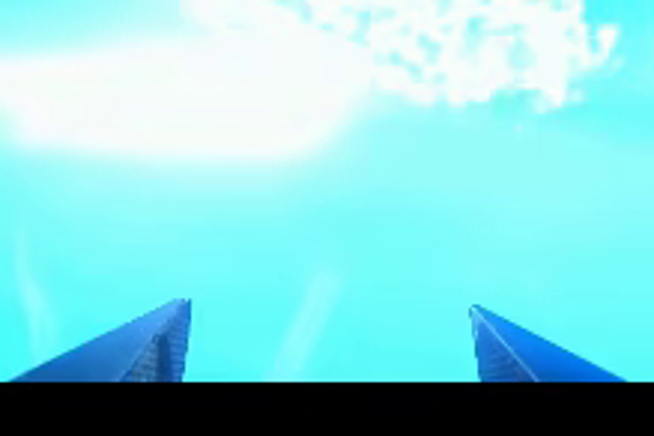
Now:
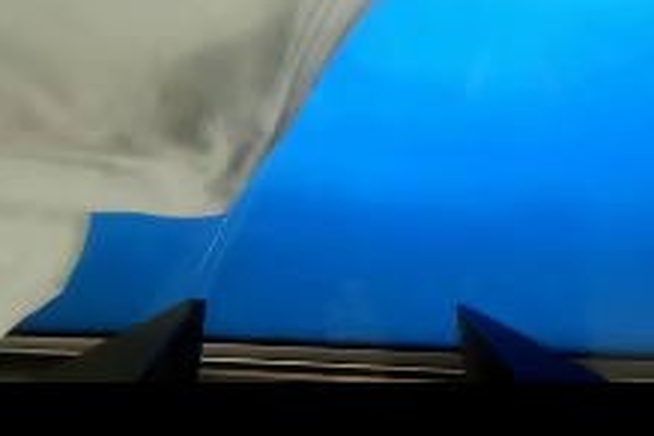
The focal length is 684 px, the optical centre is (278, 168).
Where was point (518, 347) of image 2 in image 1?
on the gripper
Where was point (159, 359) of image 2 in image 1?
on the gripper
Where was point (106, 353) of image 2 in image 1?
on the gripper
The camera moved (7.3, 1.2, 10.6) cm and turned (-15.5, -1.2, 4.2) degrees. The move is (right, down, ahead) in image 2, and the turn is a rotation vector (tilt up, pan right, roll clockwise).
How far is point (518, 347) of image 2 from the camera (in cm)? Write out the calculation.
Match in image 1: it moves with the camera, so can't triangulate
Depth by eye ≈ 13.3 cm
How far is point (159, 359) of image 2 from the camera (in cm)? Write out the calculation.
Match in image 1: it moves with the camera, so can't triangulate
Depth by eye ≈ 13.3 cm
